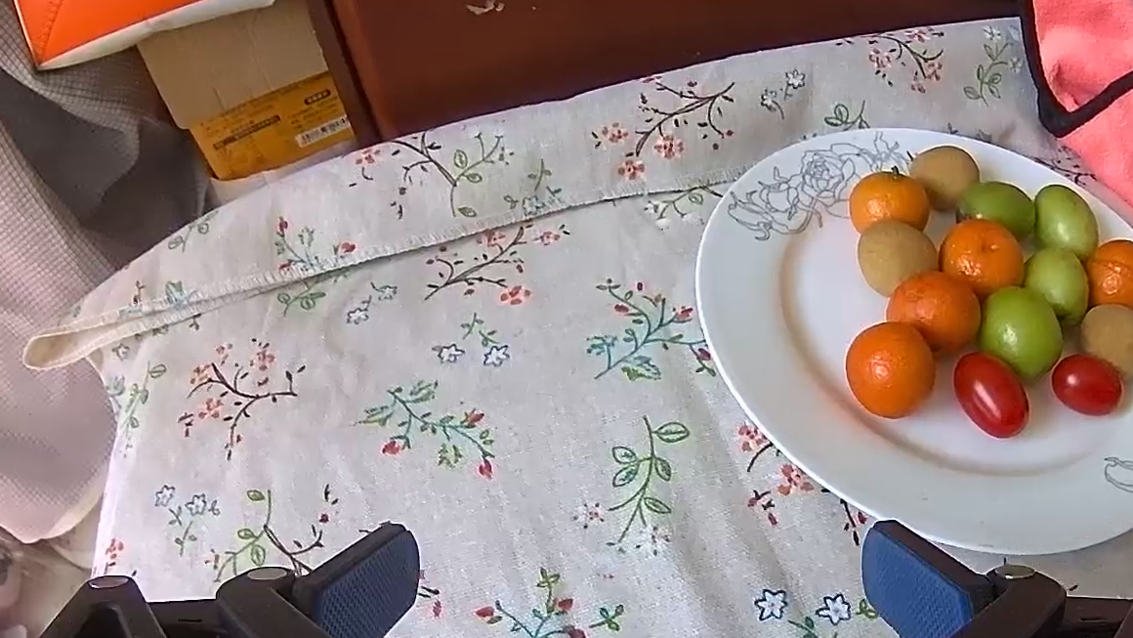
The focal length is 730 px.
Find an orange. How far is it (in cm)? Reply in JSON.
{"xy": [888, 365], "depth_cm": 21.1}
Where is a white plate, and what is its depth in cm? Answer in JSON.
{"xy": [785, 300], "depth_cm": 25.6}
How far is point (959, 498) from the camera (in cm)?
20.1
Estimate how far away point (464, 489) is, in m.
0.229
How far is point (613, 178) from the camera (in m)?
0.298
